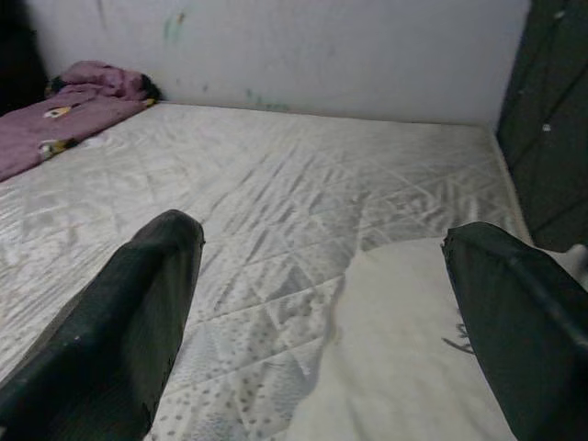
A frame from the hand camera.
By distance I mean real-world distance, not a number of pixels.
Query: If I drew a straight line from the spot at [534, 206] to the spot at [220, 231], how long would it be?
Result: Estimated: 625 millimetres.
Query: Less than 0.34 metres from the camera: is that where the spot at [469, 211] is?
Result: no
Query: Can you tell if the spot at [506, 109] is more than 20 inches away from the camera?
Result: yes
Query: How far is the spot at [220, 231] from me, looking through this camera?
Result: Estimated at 775 millimetres.
